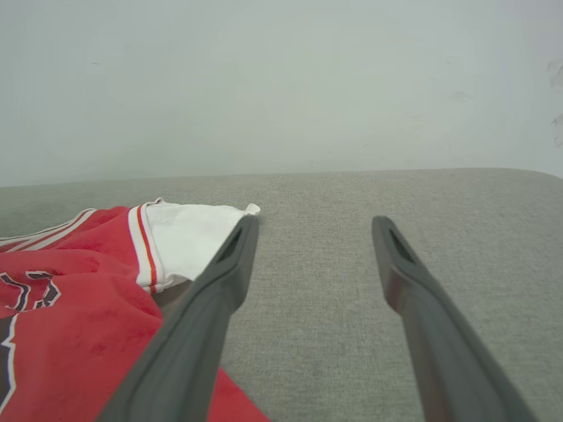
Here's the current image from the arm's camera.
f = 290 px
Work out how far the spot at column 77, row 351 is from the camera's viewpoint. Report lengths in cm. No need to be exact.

16

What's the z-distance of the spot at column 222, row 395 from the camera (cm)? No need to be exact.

16

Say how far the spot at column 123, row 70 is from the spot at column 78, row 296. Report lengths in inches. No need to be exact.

19

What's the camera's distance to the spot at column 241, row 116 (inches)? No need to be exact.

22

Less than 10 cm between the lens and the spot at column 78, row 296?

no

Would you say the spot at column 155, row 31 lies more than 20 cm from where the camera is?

yes

